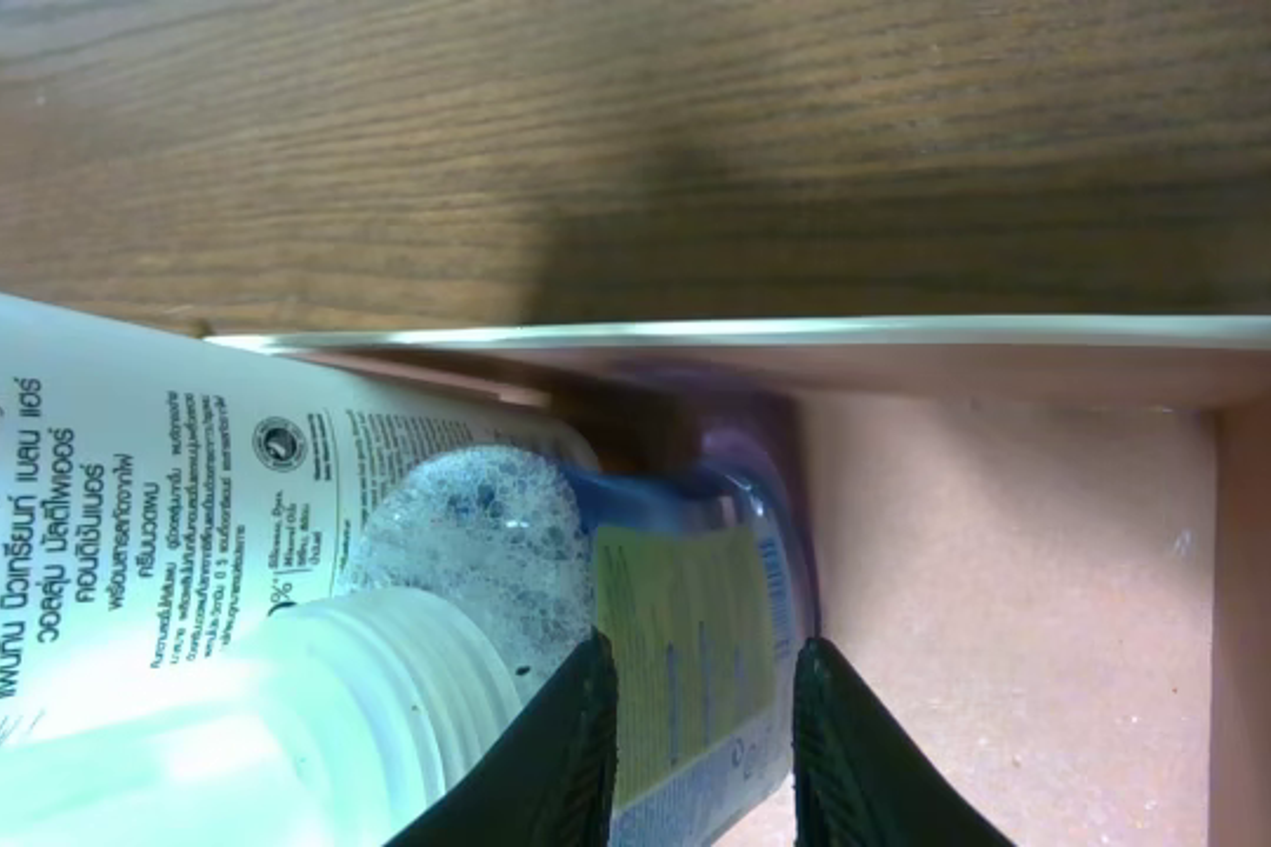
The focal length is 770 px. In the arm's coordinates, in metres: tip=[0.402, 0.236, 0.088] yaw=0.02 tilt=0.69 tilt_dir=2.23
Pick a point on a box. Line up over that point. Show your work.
Box: at (1112, 485)
Where the gripper would land: (882, 607)
Gap right in the image: about 0.049 m
Gap up in the image: about 0.029 m
Image right, in the arm's axes = (cos(yaw), sin(yaw)) = (cos(0.02), sin(0.02)) = (1.000, 0.020)
Image up, in the arm's axes = (-sin(yaw), cos(yaw)) = (-0.020, 1.000)
Move = gap right * image right + gap up * image up = 0.049 * (1.000, 0.020) + 0.029 * (-0.020, 1.000) = (0.048, 0.030) m
Goal = tip + move = (0.402, 0.236) + (0.048, 0.030) = (0.450, 0.266) m
Length of the move = sqrt(0.048^2 + 0.030^2) = 0.057 m
Lined up already (within 0.02 m)? 0.057 >= 0.02, so no
